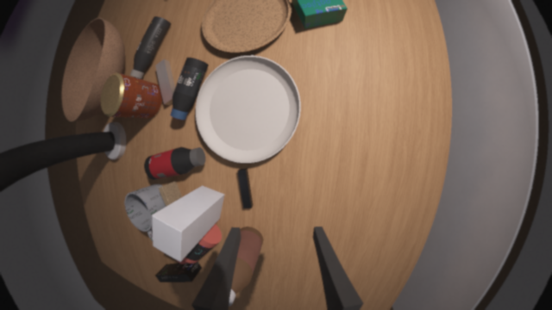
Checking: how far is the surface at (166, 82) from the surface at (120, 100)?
10.3cm

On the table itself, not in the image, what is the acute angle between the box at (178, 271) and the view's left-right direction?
24°

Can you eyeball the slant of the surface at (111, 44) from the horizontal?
84°

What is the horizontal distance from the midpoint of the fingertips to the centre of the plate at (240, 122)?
13.6cm

